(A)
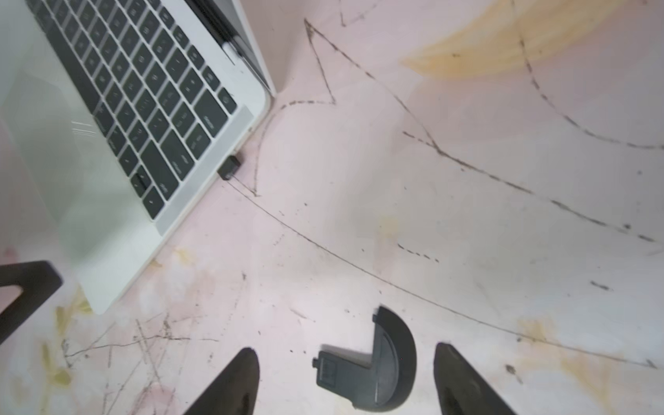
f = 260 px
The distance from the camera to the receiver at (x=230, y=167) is 16.8 centimeters.
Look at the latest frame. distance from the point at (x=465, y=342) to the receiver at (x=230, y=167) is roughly 16.0 centimeters
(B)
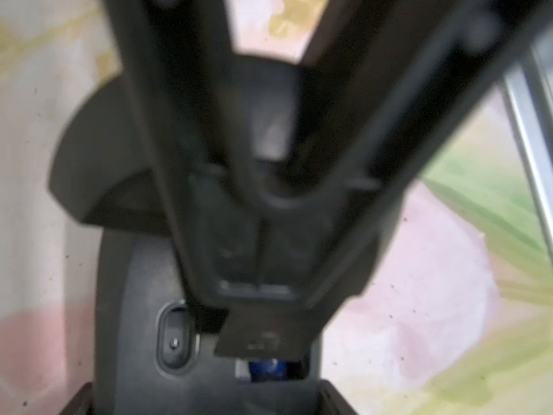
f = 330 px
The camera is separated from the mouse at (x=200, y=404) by 6.9 centimeters.
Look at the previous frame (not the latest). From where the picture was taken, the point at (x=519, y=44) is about 11.8 centimeters away.
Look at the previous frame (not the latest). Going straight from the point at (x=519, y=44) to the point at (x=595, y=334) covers 12.4 centimeters.
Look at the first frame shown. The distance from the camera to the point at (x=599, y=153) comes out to 10.7 centimeters.
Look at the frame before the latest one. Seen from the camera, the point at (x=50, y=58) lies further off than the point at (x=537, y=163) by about 12.4 centimeters.
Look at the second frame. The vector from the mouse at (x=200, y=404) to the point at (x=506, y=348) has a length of 11.5 centimeters.
